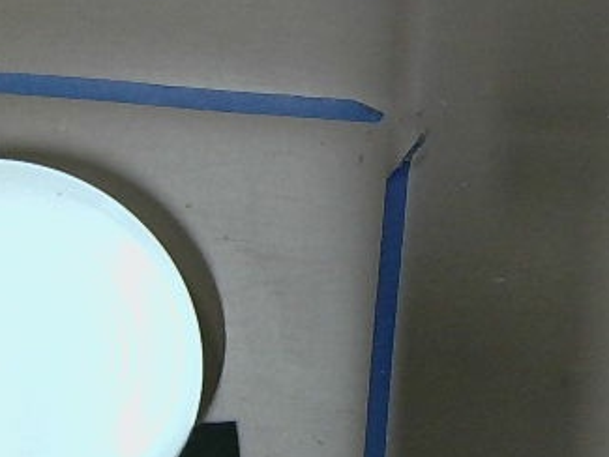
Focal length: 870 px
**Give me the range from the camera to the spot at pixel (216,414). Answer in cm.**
That's 42.5 cm.

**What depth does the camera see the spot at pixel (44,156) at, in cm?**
Maybe 41.5 cm.

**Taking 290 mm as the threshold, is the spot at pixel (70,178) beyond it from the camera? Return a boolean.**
True

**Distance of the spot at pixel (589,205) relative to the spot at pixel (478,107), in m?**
0.067 m or so.

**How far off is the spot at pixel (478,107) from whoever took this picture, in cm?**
38.2 cm from the camera.

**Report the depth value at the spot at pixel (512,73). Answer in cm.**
I'd say 37.7 cm.

